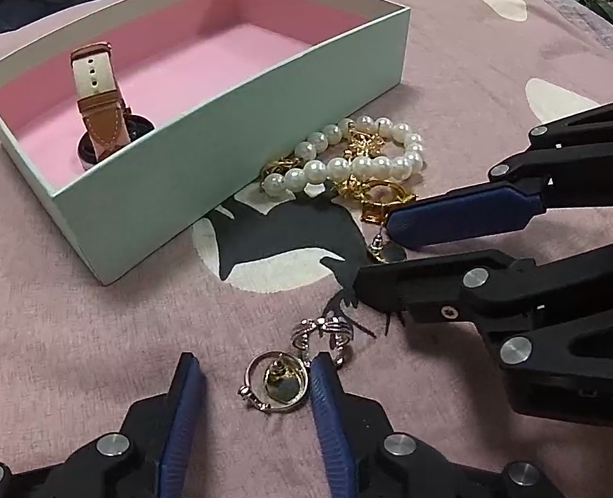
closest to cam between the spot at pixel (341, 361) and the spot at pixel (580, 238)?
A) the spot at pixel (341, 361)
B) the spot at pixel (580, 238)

A)

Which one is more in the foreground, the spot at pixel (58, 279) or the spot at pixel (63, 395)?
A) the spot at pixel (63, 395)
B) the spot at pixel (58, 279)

A)

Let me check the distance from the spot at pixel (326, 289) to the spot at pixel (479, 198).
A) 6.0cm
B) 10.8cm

A)

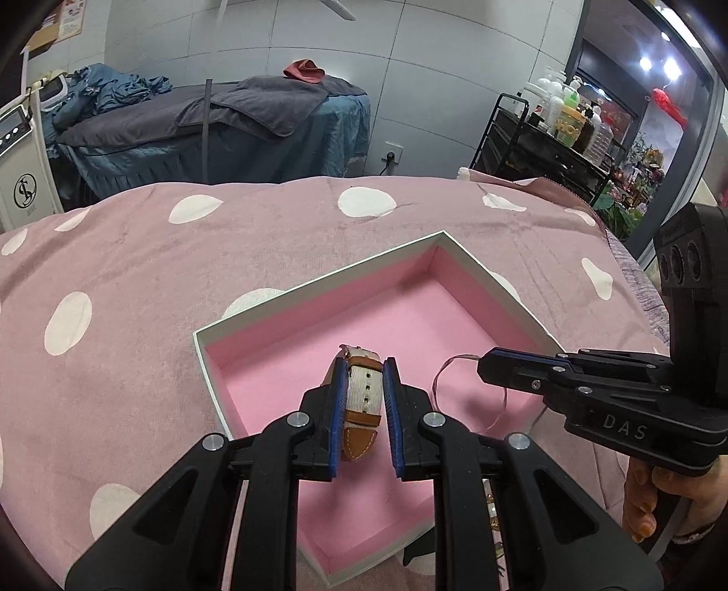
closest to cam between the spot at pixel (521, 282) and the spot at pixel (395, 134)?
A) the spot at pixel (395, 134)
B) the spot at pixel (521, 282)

B)

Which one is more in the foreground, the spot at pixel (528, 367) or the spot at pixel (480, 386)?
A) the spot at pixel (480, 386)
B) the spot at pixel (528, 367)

B)

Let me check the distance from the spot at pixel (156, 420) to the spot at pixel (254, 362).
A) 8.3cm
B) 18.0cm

A)

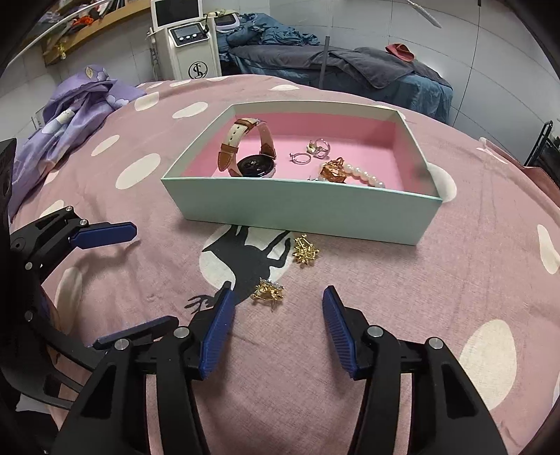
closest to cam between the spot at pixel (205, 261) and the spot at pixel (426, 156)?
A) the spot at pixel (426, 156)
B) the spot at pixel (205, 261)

B)

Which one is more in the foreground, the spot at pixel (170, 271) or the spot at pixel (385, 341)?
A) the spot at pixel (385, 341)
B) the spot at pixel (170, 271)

A)

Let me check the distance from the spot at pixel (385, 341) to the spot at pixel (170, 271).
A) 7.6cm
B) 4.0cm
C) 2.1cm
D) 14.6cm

D)

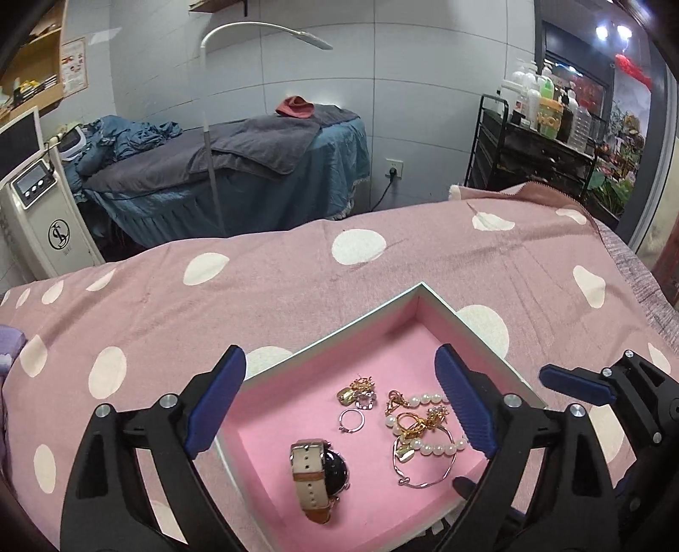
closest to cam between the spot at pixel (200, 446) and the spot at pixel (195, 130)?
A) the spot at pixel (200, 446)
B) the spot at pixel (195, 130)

A)

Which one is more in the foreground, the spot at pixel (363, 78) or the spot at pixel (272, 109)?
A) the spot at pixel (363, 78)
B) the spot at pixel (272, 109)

A)

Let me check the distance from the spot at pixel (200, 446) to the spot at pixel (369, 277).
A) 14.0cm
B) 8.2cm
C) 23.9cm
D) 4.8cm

C)

